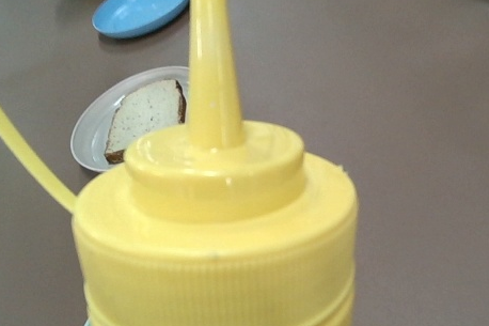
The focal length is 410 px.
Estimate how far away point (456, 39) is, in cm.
50.8
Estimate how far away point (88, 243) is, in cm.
7.0
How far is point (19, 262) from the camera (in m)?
0.464
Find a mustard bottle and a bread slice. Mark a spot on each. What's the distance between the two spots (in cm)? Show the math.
Mustard bottle: pixel (214, 241), depth ≈ 6.8 cm
Bread slice: pixel (155, 107), depth ≈ 55.5 cm
Gap in the image plane ≈ 19.6 cm
Depth gap = 55.5 - 6.8 = 48.7 cm
Straight-line distance = √(gap in the image plane² + depth gap²) = √(19.6² + 48.7²) = 52.5 cm
